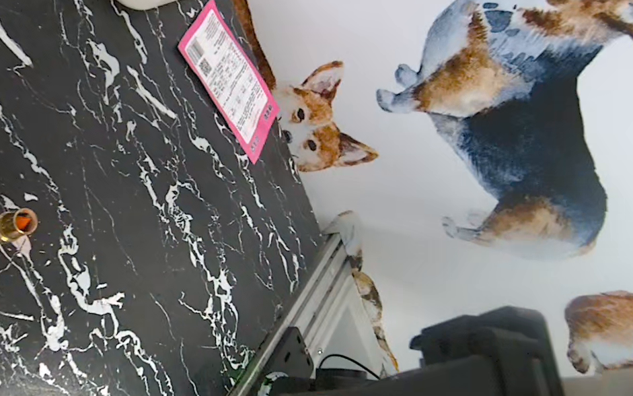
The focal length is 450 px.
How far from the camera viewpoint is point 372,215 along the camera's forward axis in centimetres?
73.2

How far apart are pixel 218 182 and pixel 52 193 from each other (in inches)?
8.43

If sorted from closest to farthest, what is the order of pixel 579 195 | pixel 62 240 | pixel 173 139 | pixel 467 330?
1. pixel 467 330
2. pixel 62 240
3. pixel 173 139
4. pixel 579 195

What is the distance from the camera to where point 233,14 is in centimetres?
60.3

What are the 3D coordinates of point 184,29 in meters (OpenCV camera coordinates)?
(-0.153, -0.182, 0.509)

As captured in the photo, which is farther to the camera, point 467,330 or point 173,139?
point 173,139

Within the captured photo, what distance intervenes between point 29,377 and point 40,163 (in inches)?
6.17

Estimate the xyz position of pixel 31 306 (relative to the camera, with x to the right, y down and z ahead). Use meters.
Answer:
(-0.214, 0.076, 0.297)

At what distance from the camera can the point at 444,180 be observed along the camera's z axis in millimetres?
673

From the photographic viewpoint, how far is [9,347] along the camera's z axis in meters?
0.276

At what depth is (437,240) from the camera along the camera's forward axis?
713 millimetres

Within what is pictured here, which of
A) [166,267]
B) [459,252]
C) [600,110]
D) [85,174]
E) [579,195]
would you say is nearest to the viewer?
[85,174]

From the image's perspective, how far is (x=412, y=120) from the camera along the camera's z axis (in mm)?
655

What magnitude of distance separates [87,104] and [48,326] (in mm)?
186

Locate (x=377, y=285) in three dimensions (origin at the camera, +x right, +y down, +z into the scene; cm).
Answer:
(9.0, 13.6, 78.3)

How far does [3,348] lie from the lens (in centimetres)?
27.3

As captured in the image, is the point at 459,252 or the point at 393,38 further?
the point at 459,252

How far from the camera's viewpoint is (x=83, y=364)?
0.327 metres

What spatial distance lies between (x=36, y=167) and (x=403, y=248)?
548 mm

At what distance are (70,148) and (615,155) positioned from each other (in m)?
0.577

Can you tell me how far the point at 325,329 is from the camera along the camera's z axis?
26.33 inches

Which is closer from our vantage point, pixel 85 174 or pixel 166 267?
pixel 85 174

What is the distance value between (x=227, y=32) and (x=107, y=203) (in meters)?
0.292
